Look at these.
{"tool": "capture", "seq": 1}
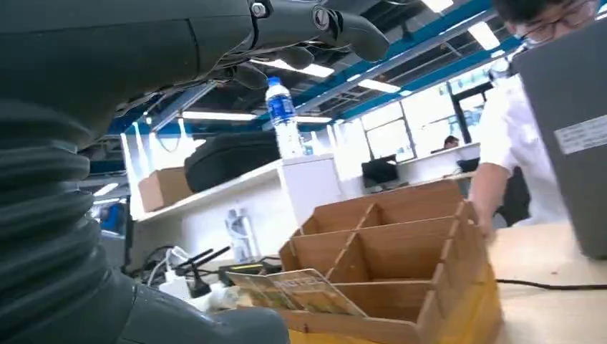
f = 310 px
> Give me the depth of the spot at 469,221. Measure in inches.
Relative to the camera, the spot at 469,221 sits at a depth of 10.7 inches.
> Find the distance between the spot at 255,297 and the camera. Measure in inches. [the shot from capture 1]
The picture puts the spot at 255,297 at a depth of 11.1 inches.
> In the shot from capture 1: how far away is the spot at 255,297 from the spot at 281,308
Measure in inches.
As the crow flies, the spot at 281,308 to the spot at 255,297 is 1.1 inches.
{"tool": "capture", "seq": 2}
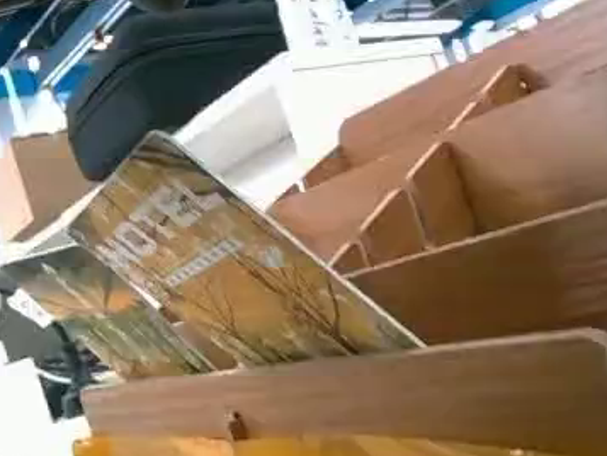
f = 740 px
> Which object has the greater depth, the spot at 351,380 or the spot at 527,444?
Looking at the spot at 351,380 and the spot at 527,444, the one further back is the spot at 351,380.
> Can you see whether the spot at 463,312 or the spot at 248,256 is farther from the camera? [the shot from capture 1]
From the camera's viewpoint, the farther of the spot at 463,312 and the spot at 248,256 is the spot at 248,256.
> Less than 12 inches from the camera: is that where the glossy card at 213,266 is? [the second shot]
yes
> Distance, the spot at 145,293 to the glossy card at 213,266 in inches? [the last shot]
The spot at 145,293 and the glossy card at 213,266 are 1.2 inches apart.
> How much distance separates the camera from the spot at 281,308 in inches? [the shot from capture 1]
The spot at 281,308 sits 10.7 inches from the camera.
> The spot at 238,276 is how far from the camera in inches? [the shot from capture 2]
Along the camera's viewing axis, the spot at 238,276 is 5.4 inches out.
